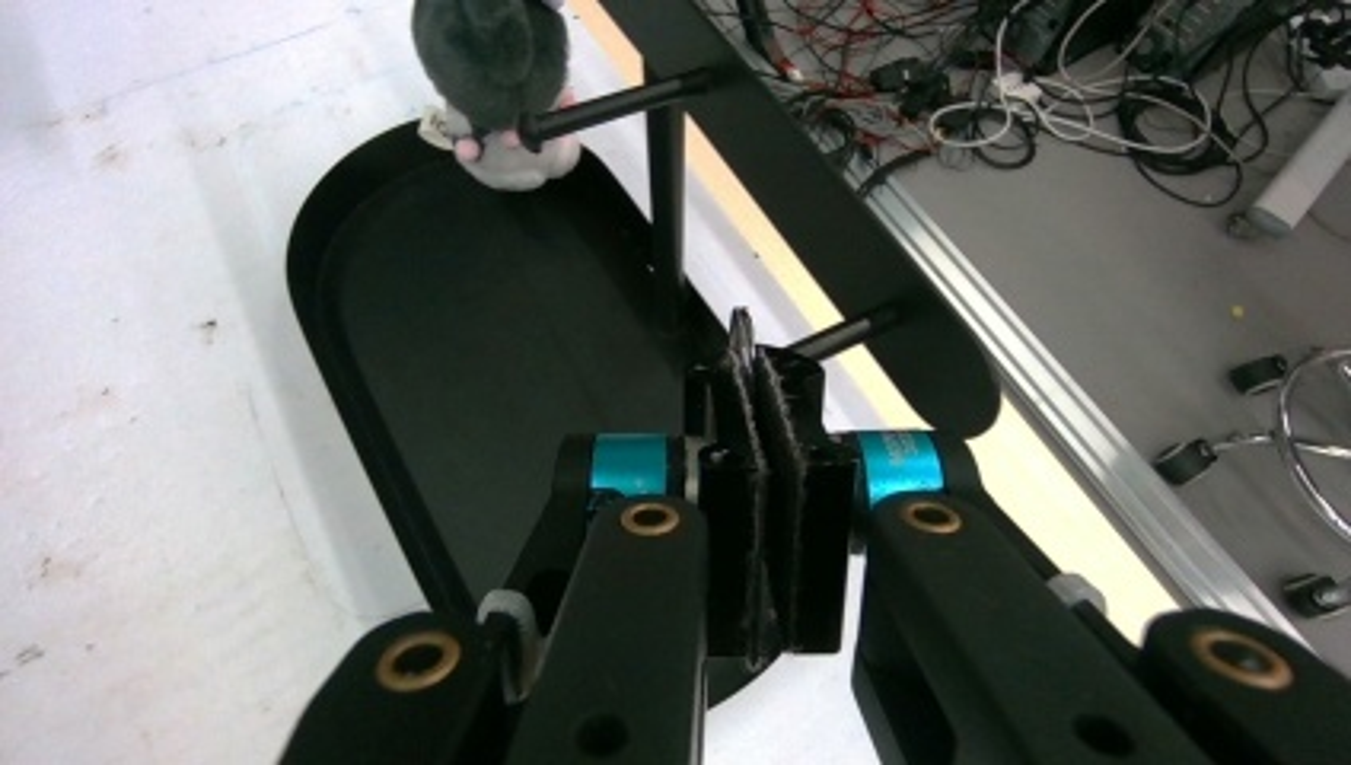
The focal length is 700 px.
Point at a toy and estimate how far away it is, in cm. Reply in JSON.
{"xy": [489, 43], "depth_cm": 22.4}
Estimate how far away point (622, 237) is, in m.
0.339
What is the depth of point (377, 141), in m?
0.333
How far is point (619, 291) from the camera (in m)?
0.336
